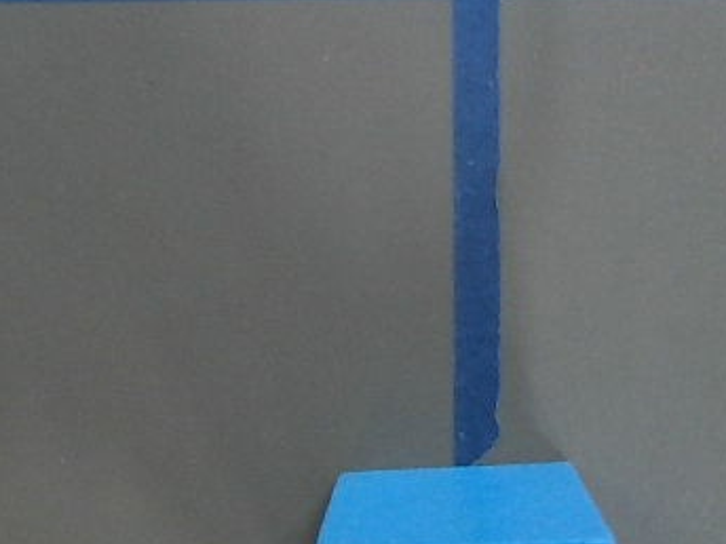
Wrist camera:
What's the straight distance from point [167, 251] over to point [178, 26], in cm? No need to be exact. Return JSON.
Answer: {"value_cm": 5}
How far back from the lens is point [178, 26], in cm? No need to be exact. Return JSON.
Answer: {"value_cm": 21}
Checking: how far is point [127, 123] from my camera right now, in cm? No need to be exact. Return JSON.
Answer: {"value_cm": 21}
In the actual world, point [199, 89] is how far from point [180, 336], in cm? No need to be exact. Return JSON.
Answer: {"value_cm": 5}
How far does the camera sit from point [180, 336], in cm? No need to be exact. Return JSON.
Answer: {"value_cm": 21}
